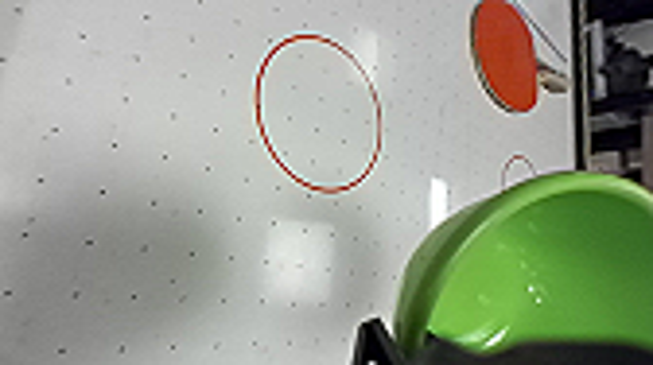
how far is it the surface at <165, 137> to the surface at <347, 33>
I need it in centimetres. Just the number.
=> 17.9
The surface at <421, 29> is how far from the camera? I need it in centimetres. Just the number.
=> 36.6
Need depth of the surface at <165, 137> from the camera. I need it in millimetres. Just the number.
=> 203
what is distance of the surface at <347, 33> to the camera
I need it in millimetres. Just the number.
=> 299
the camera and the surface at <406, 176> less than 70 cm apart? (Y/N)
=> Y
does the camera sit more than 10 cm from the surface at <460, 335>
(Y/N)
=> Y
